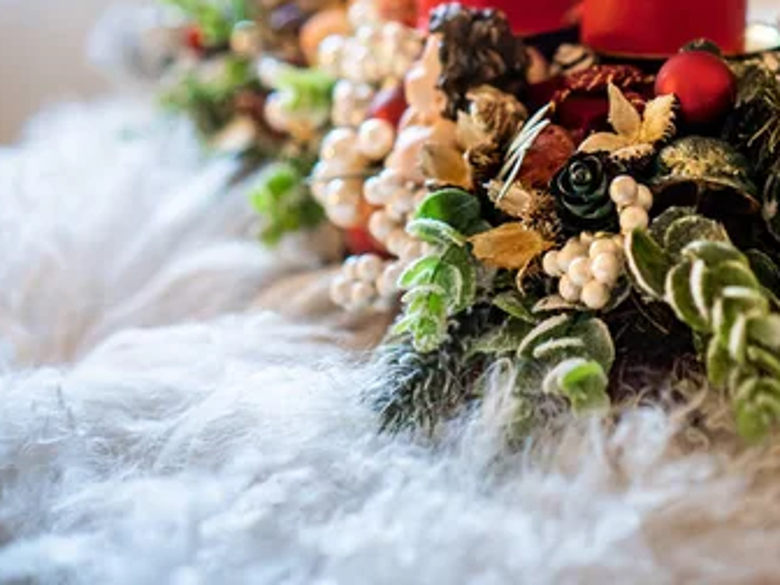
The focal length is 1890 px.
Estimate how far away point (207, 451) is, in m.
0.652
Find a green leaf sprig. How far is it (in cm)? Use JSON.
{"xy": [720, 314], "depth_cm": 60.0}
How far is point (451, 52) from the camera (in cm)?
71.5
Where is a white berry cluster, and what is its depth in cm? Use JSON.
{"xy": [600, 251], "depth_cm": 64.6}
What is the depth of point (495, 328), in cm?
66.8
